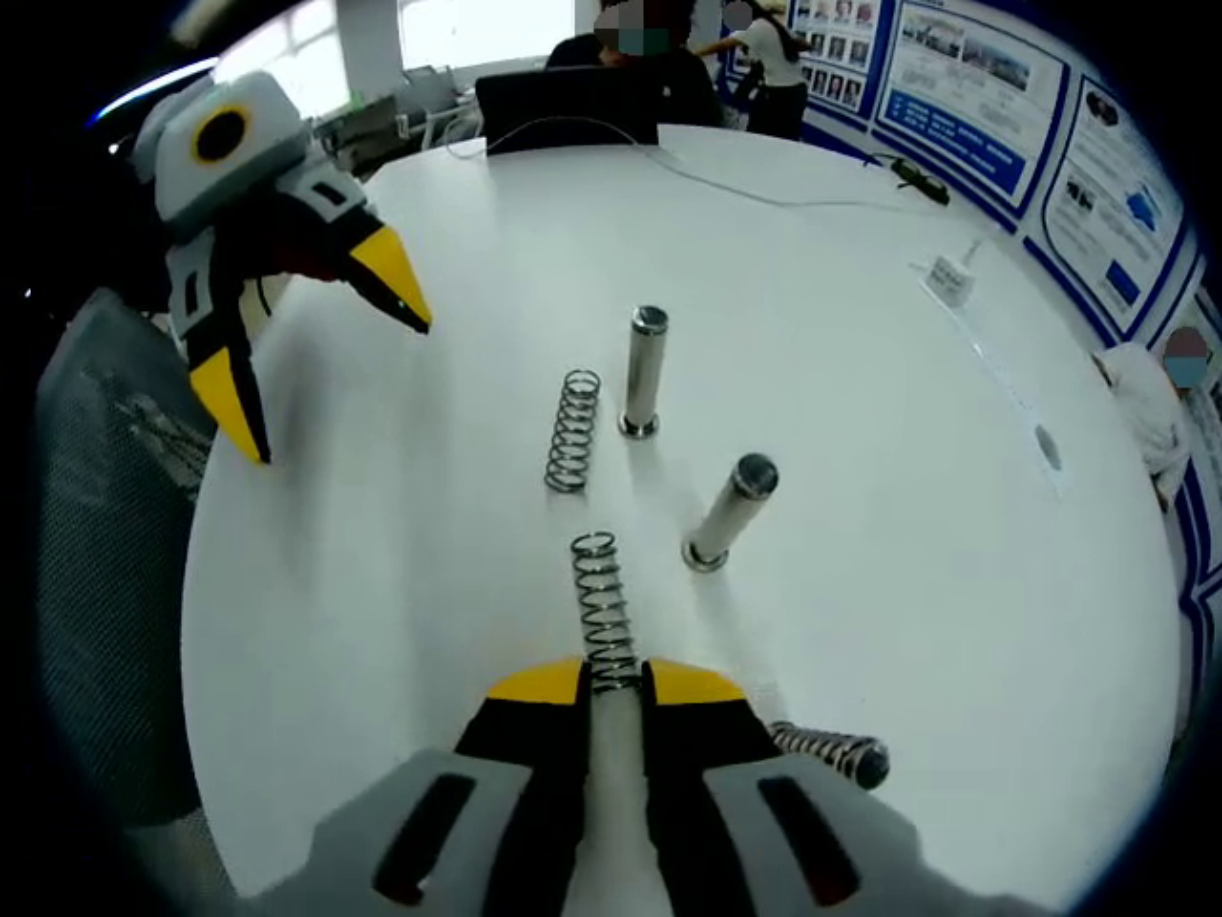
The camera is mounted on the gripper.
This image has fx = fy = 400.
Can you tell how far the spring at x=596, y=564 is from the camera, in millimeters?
About 138 mm.
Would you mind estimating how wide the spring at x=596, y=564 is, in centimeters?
Probably around 1.5 cm.
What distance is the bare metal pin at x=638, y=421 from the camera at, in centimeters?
15.7 cm or so.
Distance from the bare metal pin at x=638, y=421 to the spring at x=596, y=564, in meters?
0.058 m or so.
